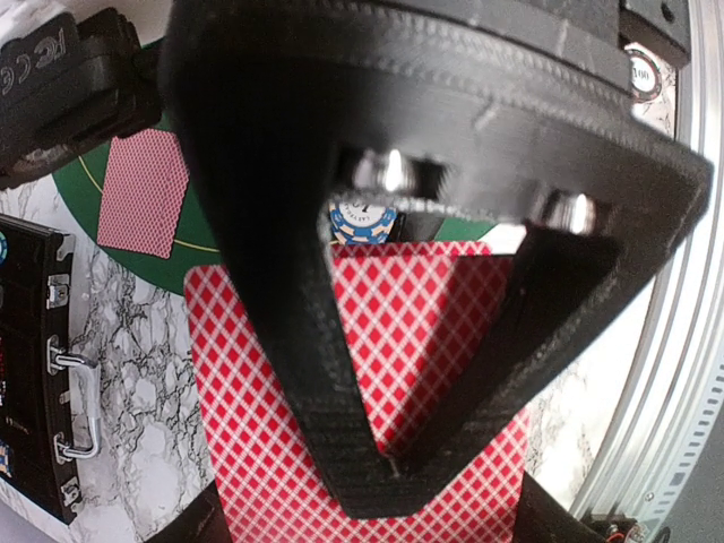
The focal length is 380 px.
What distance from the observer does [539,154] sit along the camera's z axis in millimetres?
32

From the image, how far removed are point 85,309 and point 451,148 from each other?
0.333 m

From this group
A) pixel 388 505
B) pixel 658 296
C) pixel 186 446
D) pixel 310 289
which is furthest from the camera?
pixel 186 446

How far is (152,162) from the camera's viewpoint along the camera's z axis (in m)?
0.239

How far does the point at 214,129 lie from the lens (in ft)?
0.088

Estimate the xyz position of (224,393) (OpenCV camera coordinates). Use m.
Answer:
(-0.026, 0.020, 0.063)

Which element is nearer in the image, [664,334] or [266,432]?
[266,432]

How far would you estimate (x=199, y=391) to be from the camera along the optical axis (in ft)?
0.205

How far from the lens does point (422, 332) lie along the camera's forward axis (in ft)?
0.203

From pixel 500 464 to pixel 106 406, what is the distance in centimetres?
33.0

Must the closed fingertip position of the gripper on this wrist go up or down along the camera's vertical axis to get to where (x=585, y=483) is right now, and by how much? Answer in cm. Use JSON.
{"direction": "down", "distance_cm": 11.6}

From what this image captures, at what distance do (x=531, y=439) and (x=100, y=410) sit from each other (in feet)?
1.153

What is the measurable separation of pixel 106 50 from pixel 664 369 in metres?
0.372

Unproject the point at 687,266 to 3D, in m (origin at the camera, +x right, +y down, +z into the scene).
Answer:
(0.250, -0.010, 0.228)

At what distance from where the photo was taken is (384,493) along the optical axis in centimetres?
6.0

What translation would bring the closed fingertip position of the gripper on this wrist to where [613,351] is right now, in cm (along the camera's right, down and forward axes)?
(17.9, 0.0, 14.6)

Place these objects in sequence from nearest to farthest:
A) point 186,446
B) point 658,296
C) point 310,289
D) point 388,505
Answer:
point 310,289, point 388,505, point 658,296, point 186,446

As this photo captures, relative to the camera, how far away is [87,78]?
0.061 metres

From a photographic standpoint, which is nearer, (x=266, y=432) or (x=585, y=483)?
(x=266, y=432)

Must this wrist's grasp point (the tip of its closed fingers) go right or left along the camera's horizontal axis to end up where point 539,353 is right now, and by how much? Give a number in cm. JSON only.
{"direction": "right", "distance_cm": 2.3}

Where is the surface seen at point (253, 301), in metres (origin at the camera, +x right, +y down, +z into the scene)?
(-0.012, 0.002, 0.037)

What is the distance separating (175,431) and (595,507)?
36.2 cm

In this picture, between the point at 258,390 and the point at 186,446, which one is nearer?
the point at 258,390

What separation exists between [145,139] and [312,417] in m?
0.275

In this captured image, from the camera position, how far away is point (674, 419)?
0.793ft

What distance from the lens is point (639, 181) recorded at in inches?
1.33

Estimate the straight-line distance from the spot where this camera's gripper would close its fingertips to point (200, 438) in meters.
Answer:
0.226
